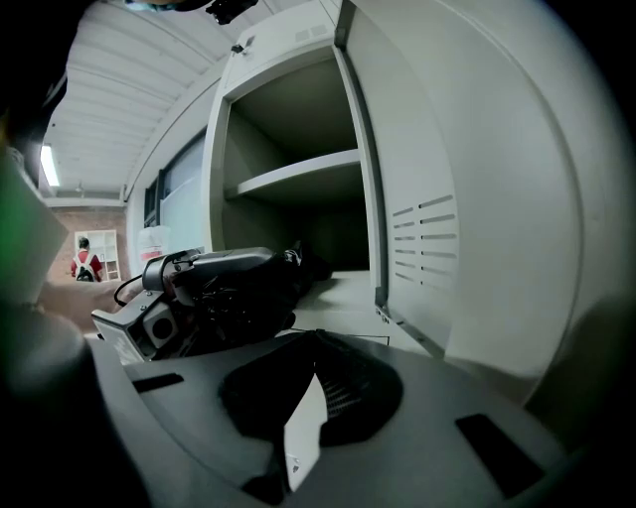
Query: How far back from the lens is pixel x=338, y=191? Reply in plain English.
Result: It's roughly 31.9 centimeters from the lens.
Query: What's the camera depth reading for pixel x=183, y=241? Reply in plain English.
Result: 148.8 centimeters.
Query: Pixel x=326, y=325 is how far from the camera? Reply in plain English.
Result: 17.7 centimeters, roughly.
